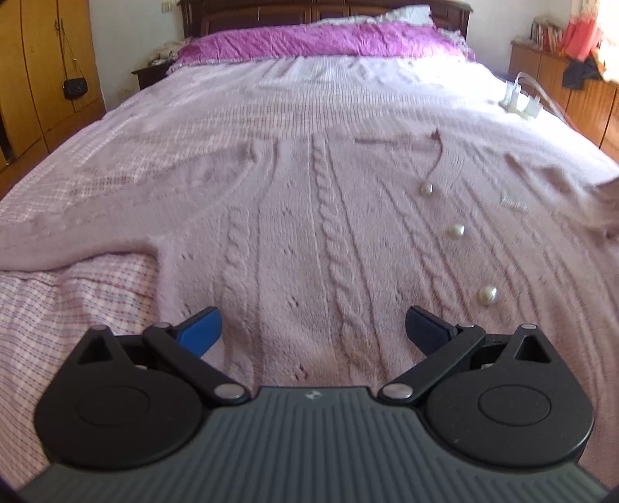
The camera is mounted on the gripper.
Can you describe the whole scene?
This is a bedroom, with a pinkish knitted garment spread out on a large bed and a black two-fingered gripper in the foreground. A bright purple cover lies near the dark wooden headboard at the far end. There are yellowish wooden cupboards on the left, and a wooden cabinet with books and other items on top on the right.
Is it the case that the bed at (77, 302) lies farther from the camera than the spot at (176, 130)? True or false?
False.
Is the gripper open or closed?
The gripper is open, with a wide gap between its two fingers.
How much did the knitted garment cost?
The photo can't tell me what the knitted garment cost.
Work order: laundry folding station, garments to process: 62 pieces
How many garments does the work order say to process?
The work order says to process 62 pieces.
